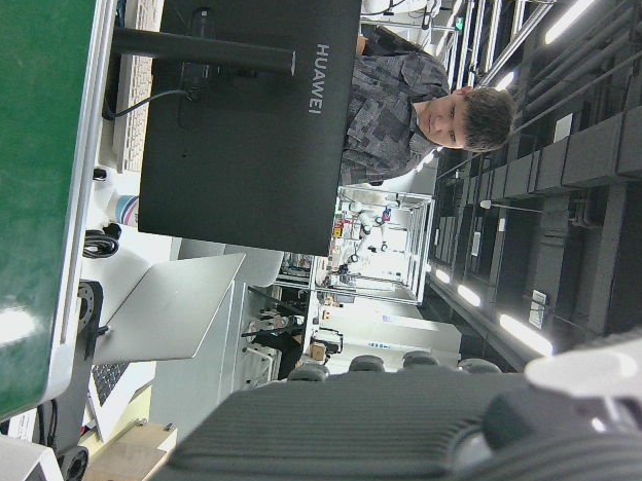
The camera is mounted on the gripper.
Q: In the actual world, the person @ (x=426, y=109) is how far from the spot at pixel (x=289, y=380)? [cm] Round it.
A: About 122 centimetres apart.
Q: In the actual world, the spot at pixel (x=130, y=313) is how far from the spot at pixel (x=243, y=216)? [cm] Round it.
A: About 31 centimetres apart.
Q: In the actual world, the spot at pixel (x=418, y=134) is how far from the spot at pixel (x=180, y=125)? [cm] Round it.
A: About 72 centimetres apart.
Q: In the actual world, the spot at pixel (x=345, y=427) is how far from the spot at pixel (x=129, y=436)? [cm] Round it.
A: About 104 centimetres apart.
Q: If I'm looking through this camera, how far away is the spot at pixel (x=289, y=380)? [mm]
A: It's about 122 millimetres away.
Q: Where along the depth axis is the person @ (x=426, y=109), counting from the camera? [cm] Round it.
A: The depth is 125 centimetres.
